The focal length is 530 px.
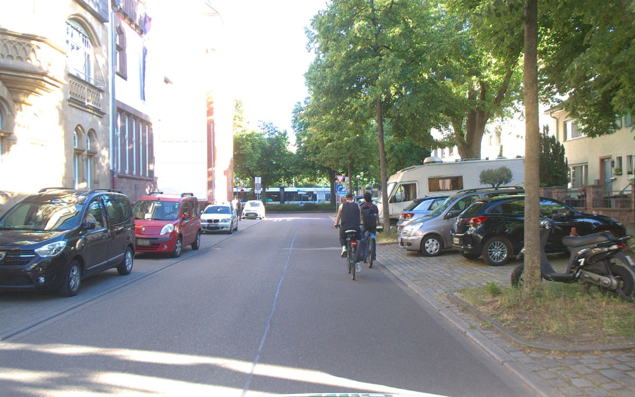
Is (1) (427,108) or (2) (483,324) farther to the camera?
(1) (427,108)

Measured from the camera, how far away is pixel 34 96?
13.9 m

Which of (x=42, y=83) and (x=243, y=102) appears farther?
(x=243, y=102)

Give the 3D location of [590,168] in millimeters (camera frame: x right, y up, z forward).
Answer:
(15607, 1481, 31132)

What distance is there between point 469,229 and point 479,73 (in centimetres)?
806

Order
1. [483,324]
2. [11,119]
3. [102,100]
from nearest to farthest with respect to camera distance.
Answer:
1. [483,324]
2. [11,119]
3. [102,100]

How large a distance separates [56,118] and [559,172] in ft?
79.6

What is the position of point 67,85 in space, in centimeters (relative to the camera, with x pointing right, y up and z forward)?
(-695, 284, 1453)

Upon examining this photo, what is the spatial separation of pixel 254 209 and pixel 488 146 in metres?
19.4

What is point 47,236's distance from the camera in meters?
8.94

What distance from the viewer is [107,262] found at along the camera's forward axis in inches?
419

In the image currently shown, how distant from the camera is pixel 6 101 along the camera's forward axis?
13153mm

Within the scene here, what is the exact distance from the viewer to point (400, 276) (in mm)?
11394

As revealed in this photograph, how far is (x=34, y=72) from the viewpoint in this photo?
13247 mm

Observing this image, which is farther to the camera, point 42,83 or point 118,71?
point 118,71

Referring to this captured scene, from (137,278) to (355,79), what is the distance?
38.9ft

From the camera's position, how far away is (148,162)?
26176 mm

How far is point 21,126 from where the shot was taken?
13.8 meters

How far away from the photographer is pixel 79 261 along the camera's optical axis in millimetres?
9341

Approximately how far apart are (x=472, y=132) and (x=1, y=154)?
23.8 meters

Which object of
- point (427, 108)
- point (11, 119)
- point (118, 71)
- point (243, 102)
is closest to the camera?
point (11, 119)

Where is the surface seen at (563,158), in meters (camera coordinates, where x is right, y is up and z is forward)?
(12.92, 1.87, 28.63)

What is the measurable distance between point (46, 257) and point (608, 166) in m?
29.3
